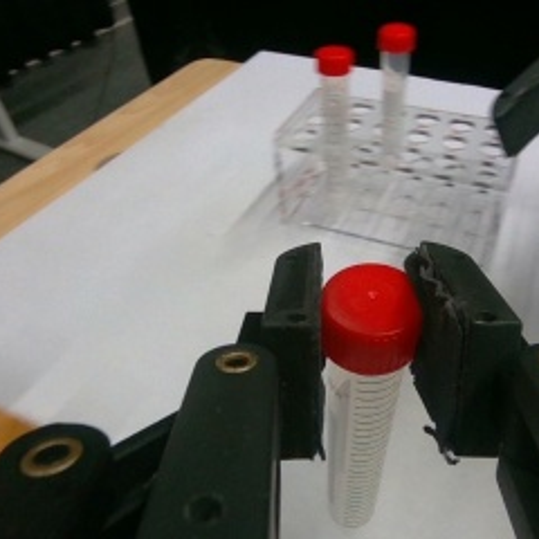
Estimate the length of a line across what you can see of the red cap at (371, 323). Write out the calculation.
Real size ≈ 2.0 cm
Edge pixels: (371, 263), (371, 373)
Size in the image = 373 − 263 = 110 px
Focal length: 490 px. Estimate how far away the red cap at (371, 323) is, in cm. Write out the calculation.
Depth = focal length × real size ÷ size in the image = 490 × 2.0 ÷ 110 = 8.9 cm
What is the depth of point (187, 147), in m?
0.46
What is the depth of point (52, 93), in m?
1.93
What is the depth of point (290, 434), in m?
0.08
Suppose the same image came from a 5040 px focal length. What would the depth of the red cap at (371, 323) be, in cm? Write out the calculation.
Depth = focal length × real size ÷ size in the image = 5040 × 2.0 ÷ 110 = 91.6 cm
